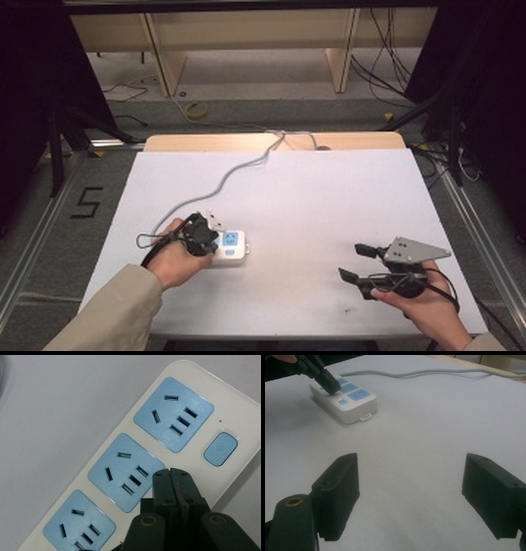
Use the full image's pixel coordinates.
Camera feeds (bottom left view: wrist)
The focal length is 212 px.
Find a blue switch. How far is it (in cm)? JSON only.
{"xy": [220, 448], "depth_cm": 11.3}
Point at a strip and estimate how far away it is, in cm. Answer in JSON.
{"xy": [239, 413], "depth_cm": 11.4}
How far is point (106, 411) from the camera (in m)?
0.16
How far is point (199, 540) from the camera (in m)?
0.07
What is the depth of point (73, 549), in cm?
11.9
